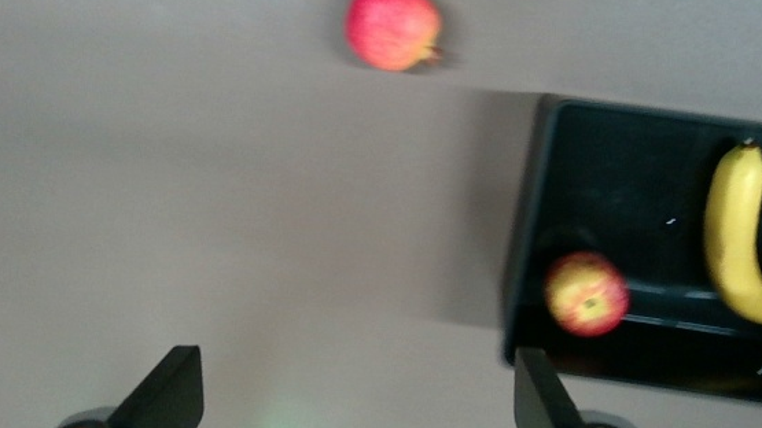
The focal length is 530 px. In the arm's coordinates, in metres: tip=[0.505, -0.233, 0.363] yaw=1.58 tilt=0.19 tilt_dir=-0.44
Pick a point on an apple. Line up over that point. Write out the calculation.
Apple: pixel (586, 291)
Going straight down, the gripper lands at: (412, 140)
Offset right in the image ≈ 0.160 m
Offset up in the image ≈ -0.126 m
Image right, in the arm's axes = (cos(yaw), sin(yaw)) = (cos(1.58), sin(1.58)) = (-0.009, 1.000)
Image up, in the arm's axes = (-sin(yaw), cos(yaw)) = (-1.000, -0.009)
Move = offset right × image right + offset up × image up = 0.160 × (-0.009, 1.000) + (-0.126) × (-1.000, -0.009) = (0.125, 0.161) m
Goal = tip + move = (0.505, -0.233) + (0.125, 0.161) = (0.630, -0.072) m
Length of the move = √(0.125² + 0.161²) = 0.204 m
Lined up before moving (within 0.02 m)? 0.204 ≥ 0.02, so no
